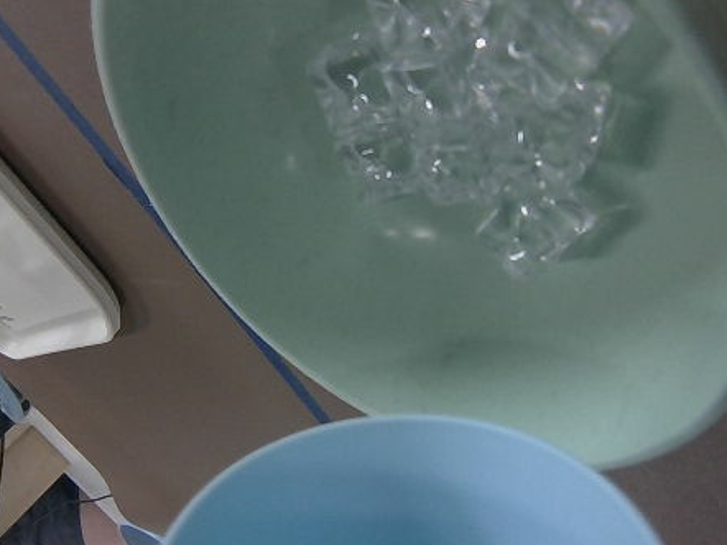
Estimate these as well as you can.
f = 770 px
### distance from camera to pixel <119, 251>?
348 mm

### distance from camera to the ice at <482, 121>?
178 mm

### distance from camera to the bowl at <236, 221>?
191 mm

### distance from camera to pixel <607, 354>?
170 mm

